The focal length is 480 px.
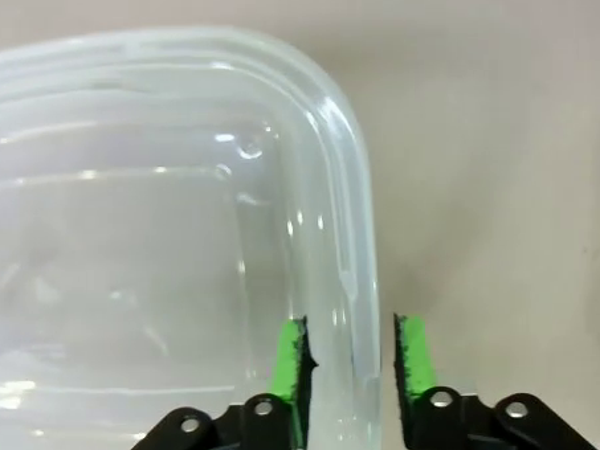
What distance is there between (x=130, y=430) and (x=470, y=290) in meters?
0.20

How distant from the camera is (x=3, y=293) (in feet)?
0.72

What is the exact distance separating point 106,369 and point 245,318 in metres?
0.08

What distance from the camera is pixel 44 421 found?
0.791 ft

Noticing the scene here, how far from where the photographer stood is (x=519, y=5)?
0.18m

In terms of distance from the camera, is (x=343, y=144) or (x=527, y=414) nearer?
(x=527, y=414)

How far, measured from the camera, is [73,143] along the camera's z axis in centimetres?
19.5

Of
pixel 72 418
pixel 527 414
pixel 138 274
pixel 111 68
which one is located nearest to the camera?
pixel 527 414

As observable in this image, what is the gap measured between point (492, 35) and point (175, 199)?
0.15m

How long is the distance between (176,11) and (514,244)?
0.18 metres

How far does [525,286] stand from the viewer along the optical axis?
0.706 ft

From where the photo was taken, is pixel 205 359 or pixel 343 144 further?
pixel 205 359

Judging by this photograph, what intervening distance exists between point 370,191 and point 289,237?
0.04 metres

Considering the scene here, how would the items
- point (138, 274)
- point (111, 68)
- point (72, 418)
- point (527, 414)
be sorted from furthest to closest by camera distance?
point (72, 418) > point (138, 274) > point (111, 68) > point (527, 414)

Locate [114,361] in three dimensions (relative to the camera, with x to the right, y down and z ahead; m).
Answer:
(-0.095, 0.068, 0.226)

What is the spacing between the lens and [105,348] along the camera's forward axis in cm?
22.3

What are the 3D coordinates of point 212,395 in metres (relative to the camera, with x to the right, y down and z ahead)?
(-0.045, 0.085, 0.229)

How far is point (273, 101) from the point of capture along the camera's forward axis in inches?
7.43

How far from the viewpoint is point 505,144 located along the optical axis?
196 mm

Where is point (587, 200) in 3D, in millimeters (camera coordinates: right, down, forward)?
(138, -13, 203)

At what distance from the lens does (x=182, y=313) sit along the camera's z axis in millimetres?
216

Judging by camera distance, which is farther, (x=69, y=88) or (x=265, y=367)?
(x=265, y=367)
